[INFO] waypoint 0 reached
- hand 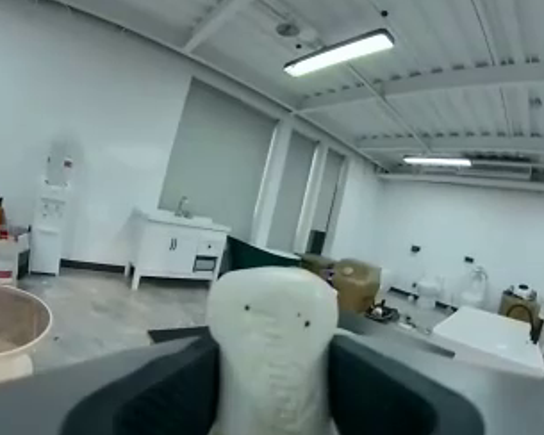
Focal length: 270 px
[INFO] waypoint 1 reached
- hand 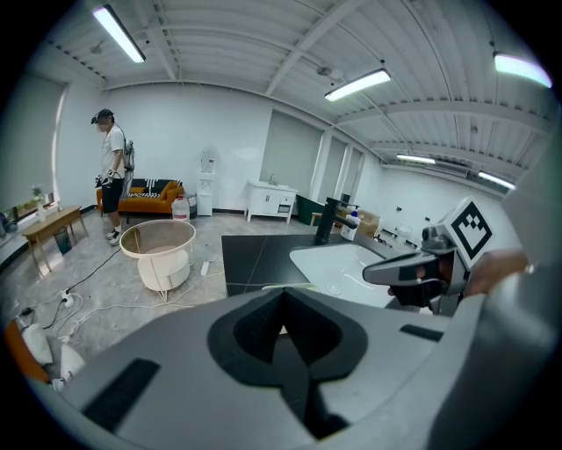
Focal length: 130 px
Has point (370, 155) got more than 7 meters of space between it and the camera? no
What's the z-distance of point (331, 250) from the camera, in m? 0.52 meters
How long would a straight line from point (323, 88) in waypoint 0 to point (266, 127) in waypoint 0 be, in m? 1.01 meters
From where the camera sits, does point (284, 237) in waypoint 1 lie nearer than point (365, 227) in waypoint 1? yes
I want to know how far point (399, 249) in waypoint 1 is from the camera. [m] 2.83 meters
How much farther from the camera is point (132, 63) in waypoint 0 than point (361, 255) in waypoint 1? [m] 1.88 meters
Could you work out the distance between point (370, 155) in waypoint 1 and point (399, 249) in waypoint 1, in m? 3.15 meters
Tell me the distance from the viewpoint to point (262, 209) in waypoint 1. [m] 2.61 meters
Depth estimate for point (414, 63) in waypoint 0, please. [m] 2.23 meters
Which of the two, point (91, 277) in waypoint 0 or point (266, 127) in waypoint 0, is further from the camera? point (266, 127) in waypoint 0
